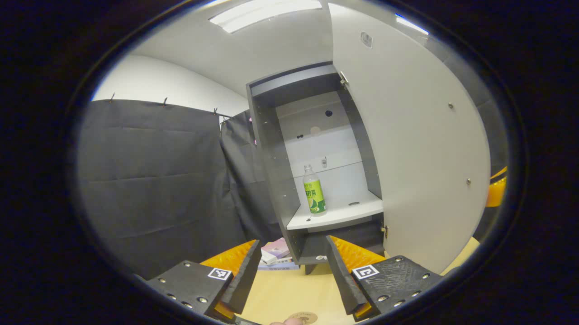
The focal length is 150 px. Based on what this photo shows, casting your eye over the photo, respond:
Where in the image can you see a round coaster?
[304,317]

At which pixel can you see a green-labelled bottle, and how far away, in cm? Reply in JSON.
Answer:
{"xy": [313, 189], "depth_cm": 53.6}

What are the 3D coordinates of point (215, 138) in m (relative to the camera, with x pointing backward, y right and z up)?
(-1.321, -0.745, 0.308)

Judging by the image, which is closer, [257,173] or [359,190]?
[359,190]

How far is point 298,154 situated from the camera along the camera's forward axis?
796 millimetres

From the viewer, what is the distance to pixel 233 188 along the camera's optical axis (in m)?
1.231

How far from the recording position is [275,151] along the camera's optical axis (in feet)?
2.073

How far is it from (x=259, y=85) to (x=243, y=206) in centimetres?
107.4

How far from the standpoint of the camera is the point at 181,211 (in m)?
0.775

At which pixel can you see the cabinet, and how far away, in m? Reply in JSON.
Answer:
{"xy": [312, 257], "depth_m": 0.528}

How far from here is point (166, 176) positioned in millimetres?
762

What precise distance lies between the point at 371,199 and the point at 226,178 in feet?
3.877

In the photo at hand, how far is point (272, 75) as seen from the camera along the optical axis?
0.501 m

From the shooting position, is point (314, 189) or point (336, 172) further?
point (336, 172)

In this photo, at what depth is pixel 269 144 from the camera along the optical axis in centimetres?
58.4

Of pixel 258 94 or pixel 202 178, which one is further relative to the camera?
pixel 202 178

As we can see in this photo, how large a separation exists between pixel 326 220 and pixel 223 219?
937mm

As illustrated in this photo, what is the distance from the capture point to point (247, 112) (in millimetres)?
1404

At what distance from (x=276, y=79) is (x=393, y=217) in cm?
72.4

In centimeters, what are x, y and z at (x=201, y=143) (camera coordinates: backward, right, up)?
(-114.7, -80.1, 22.6)
